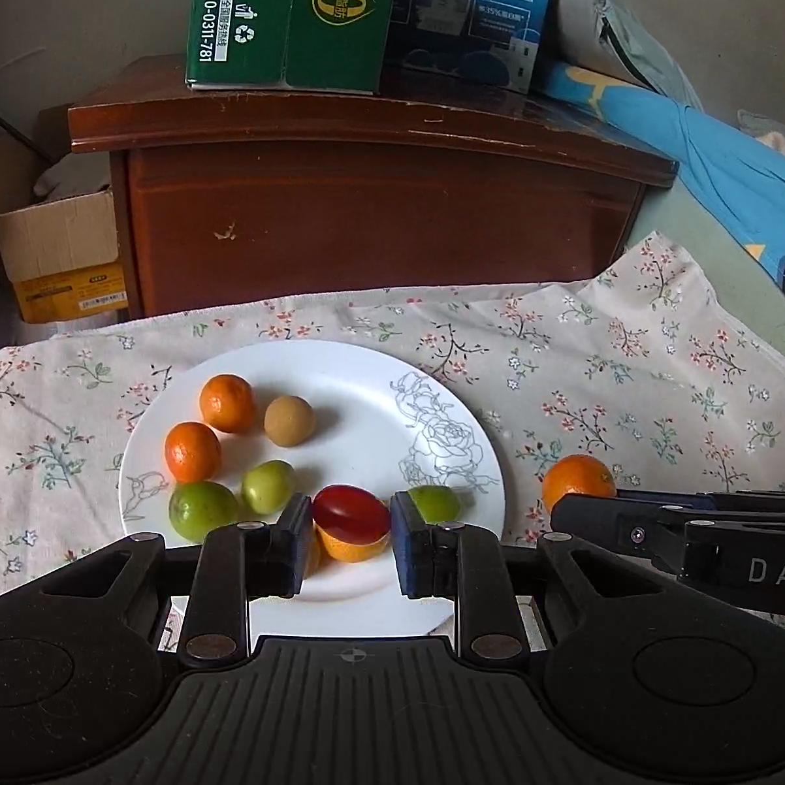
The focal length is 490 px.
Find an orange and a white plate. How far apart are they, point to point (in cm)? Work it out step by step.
Orange: pixel (228, 405), depth ≈ 26.1 cm
White plate: pixel (392, 430), depth ≈ 29.6 cm
Difference across the image ≈ 9.3 cm
Depth difference = 29.6 − 26.1 = 3.5 cm
Total distance = √(difference across the image² + depth difference²) = √(9.3² + 3.5²) = 9.9 cm
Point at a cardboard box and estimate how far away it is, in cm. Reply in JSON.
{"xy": [297, 14], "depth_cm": 21.4}
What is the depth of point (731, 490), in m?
0.292
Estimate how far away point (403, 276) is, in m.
0.388
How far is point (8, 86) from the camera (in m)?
0.449
